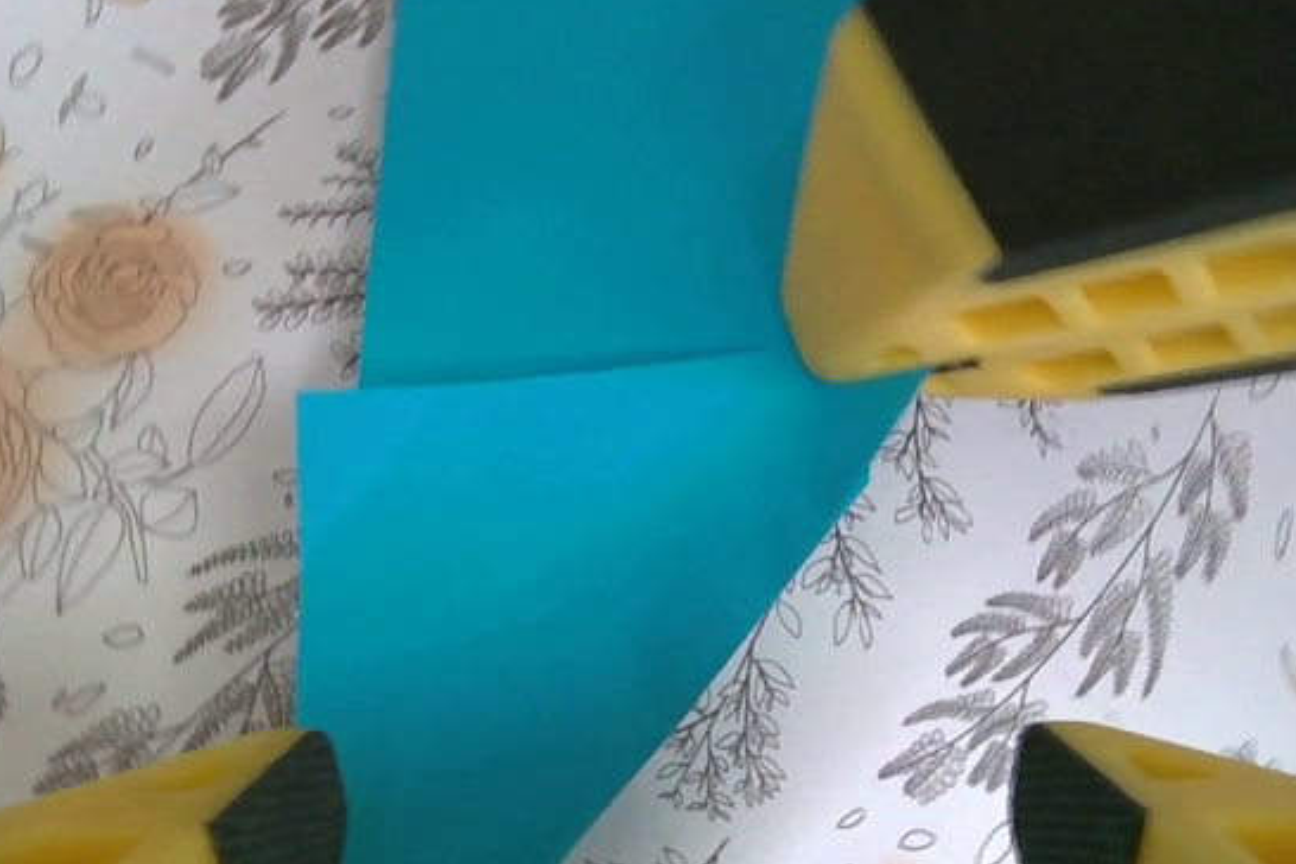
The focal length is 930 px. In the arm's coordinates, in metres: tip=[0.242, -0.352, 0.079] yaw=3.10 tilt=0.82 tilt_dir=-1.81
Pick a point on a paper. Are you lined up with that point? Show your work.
Paper: pixel (577, 333)
Where the gripper would land, going straight down: (615, 767)
Offset right in the image ≈ -0.007 m
Offset up in the image ≈ 0.069 m
Image right, in the arm's axes = (cos(yaw), sin(yaw)) = (cos(3.10), sin(3.10)) = (-0.999, 0.042)
Image up, in the arm's axes = (-sin(yaw), cos(yaw)) = (-0.042, -0.999)
Move = offset right × image right + offset up × image up = -0.007 × (-0.999, 0.042) + 0.069 × (-0.042, -0.999) = (0.004, -0.069) m
Goal = tip + move = (0.242, -0.352) + (0.004, -0.069) = (0.246, -0.421) m
Length of the move = √(0.004² + (-0.069)²) = 0.069 m
Lined up (within 0.02 m)? 0.069 ≥ 0.02, so no
